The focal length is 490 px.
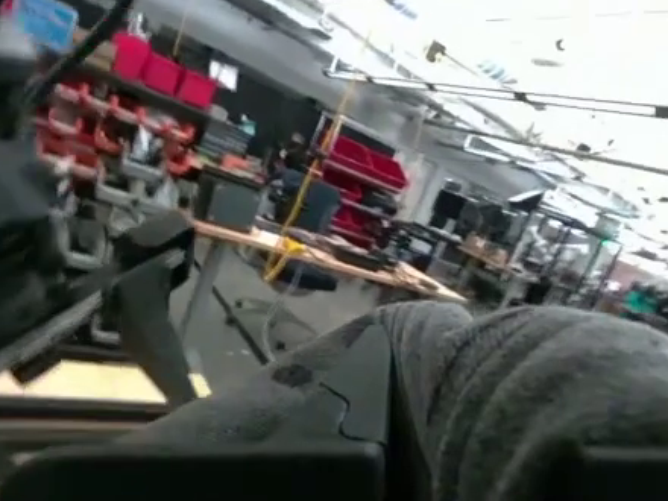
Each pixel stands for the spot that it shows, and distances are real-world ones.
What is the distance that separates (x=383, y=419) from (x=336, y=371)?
18 millimetres

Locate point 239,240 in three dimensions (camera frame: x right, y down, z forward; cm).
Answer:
(-41.2, -4.2, 213.1)

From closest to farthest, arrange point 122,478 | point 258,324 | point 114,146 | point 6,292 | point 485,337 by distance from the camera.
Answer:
point 122,478
point 485,337
point 6,292
point 114,146
point 258,324

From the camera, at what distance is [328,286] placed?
300.7cm

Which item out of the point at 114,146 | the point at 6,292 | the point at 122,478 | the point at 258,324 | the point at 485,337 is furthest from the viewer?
the point at 258,324

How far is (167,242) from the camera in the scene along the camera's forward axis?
0.794 ft

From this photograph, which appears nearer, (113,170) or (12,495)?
(12,495)

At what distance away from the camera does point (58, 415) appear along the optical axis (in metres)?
0.533

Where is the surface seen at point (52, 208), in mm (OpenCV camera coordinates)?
(-110, -16, 190)

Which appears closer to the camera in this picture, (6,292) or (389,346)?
(389,346)

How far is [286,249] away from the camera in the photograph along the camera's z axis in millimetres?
2240

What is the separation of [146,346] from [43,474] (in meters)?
0.203

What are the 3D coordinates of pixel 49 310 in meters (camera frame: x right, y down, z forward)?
(-0.128, 0.027, 0.219)

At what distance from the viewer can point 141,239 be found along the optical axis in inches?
9.43

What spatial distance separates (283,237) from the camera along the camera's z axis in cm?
234.9

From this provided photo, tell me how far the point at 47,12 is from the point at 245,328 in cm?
195.5

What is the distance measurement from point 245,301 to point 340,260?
118.2 centimetres

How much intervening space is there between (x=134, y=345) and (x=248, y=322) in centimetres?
295.6

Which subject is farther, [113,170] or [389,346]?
[113,170]

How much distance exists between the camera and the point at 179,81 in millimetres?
1871

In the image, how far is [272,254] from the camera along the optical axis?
88.54 inches

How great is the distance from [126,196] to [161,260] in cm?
181.7

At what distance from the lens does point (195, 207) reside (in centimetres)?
214.9
